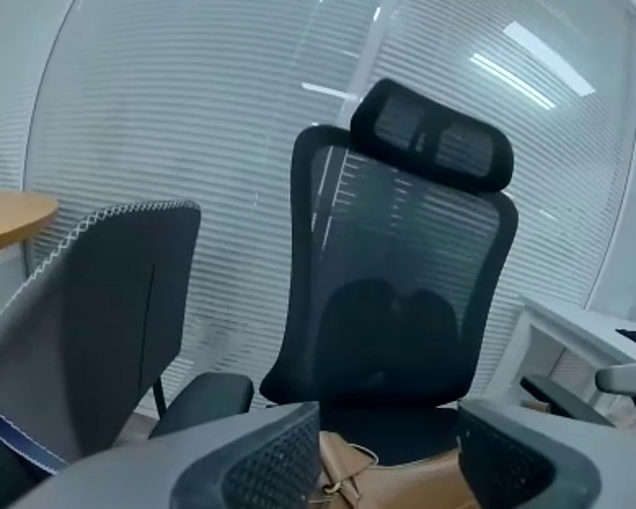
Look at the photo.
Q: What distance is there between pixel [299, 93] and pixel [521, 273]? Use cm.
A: 80.9cm
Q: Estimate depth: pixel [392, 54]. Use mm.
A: 520mm
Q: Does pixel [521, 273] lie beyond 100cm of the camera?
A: no
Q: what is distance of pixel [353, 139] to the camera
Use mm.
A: 456mm
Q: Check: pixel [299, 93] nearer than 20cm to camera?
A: no
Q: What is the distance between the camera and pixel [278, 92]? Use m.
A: 0.560m
